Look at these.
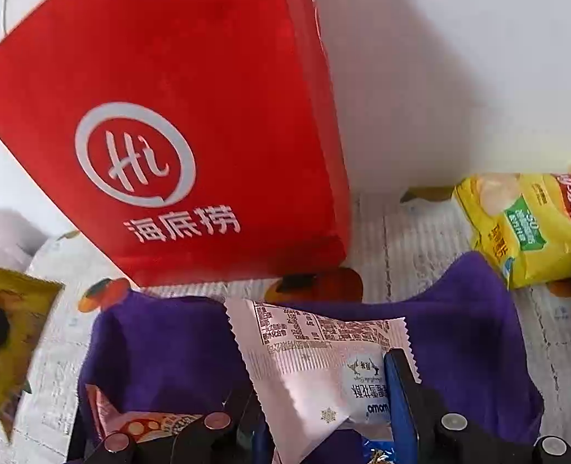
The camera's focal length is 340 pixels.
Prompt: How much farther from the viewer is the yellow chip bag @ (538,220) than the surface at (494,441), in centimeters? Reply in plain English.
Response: by 14.9 centimetres

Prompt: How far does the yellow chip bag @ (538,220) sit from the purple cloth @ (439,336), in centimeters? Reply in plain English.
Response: It's about 12.2 centimetres.

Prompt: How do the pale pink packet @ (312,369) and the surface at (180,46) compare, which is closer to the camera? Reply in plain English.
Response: The pale pink packet @ (312,369) is nearer.

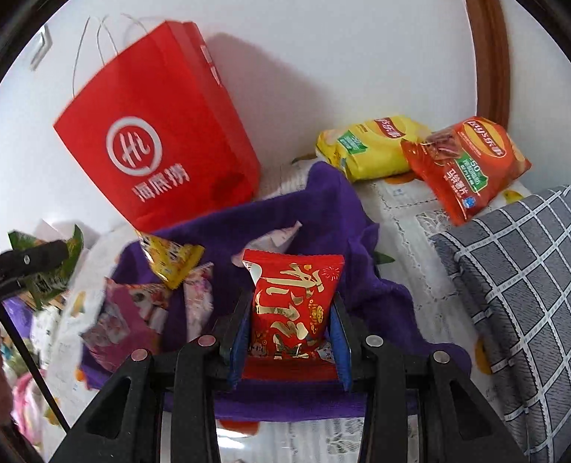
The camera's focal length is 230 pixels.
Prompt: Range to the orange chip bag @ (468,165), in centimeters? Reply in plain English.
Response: It's roughly 17.7 centimetres from the lens.

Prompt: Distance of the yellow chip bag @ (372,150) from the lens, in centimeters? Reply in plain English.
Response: That's 25.0 centimetres.

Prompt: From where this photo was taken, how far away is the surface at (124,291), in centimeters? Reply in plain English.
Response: Roughly 14.1 centimetres from the viewpoint.

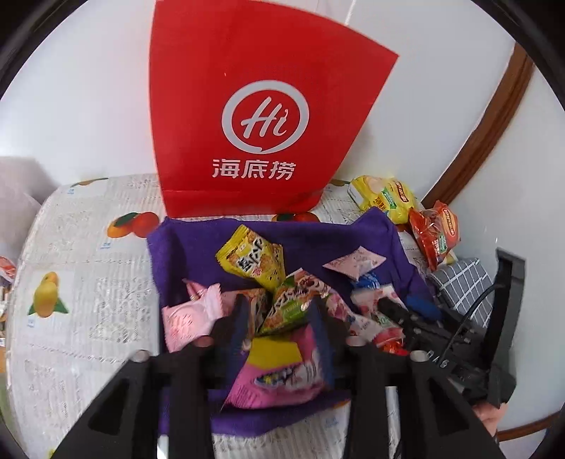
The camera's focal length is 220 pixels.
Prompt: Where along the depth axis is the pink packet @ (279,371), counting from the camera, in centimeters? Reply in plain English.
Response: I'd say 12.8 centimetres.

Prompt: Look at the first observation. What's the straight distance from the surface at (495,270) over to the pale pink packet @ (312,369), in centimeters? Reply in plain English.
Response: Best guess: 18.9 centimetres.

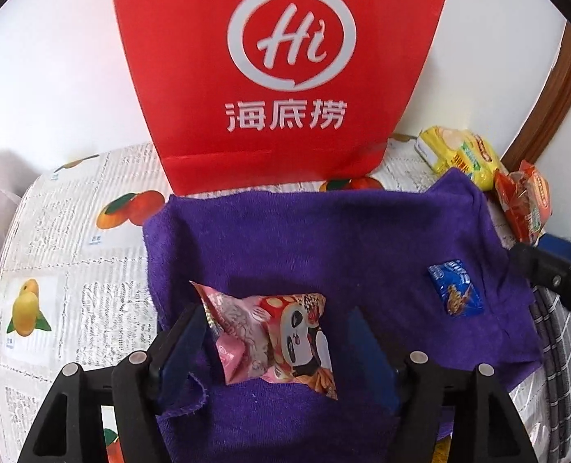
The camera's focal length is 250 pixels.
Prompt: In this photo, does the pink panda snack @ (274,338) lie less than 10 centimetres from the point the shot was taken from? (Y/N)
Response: N

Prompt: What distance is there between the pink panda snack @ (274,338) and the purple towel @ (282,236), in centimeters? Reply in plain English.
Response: About 9.6 centimetres apart.

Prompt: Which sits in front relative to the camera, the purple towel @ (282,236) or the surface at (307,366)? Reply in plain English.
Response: The surface at (307,366).

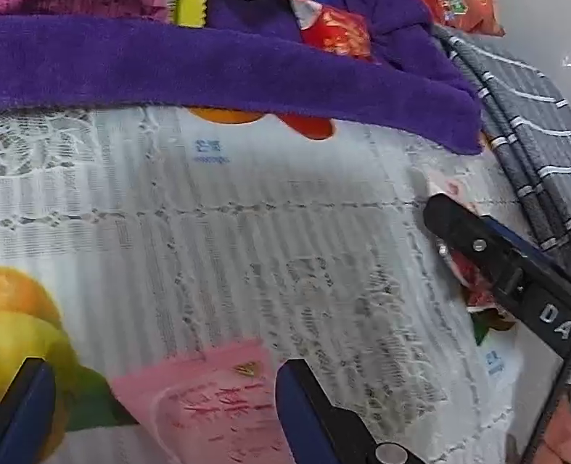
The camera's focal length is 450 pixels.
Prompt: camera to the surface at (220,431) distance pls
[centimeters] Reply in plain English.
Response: Looks like 12.4 centimetres.

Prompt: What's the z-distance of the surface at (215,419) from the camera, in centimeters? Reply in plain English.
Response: It's 12.6 centimetres away.

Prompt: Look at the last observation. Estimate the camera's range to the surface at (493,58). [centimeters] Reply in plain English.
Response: Its depth is about 38.7 centimetres.

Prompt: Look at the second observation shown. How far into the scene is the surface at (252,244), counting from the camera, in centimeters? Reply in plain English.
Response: Depth: 20.8 centimetres.

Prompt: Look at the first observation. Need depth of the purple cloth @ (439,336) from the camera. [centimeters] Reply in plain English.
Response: Around 20.0 centimetres.

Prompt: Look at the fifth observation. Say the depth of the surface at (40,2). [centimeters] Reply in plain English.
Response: The depth is 12.8 centimetres.

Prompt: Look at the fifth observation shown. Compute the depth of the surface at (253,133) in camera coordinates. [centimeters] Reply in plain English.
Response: Roughly 19.6 centimetres.

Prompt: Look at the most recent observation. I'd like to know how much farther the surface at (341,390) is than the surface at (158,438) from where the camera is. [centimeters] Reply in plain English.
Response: Something like 4.1 centimetres.

